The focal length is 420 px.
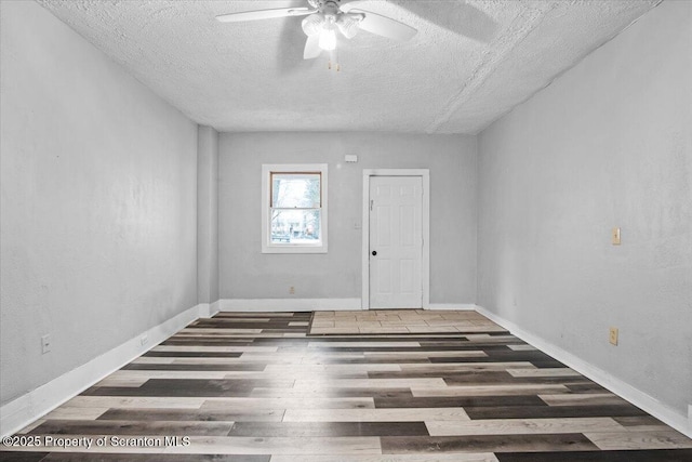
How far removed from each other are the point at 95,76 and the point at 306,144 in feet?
10.6

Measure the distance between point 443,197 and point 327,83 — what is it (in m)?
2.87

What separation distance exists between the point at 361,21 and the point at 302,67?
1.40 meters

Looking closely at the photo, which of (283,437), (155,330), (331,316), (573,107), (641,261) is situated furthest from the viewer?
(331,316)

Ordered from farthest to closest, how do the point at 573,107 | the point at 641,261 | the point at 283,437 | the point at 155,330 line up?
the point at 155,330 > the point at 573,107 > the point at 641,261 > the point at 283,437

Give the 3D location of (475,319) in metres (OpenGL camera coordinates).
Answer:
(1.73, -1.19, -5.59)

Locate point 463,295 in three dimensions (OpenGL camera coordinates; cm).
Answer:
(177, -98, -629)

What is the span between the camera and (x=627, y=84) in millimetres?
2969

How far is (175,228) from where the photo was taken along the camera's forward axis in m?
4.94

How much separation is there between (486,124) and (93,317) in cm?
509

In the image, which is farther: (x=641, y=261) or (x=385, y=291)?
(x=385, y=291)

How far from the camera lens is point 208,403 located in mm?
2867

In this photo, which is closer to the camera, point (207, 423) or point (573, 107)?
point (207, 423)

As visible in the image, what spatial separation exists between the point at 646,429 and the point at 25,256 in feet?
12.8

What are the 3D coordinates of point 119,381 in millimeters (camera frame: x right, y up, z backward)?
(-1782, -1182, -3285)

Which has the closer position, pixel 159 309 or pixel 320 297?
pixel 159 309

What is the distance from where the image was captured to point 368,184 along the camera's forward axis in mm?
6277

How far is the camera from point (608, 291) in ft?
10.4

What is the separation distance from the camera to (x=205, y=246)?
580cm

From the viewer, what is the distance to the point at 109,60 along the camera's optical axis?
3.55 meters

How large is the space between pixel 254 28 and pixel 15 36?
1.46 meters

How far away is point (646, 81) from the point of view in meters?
2.79

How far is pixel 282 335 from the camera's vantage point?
473cm
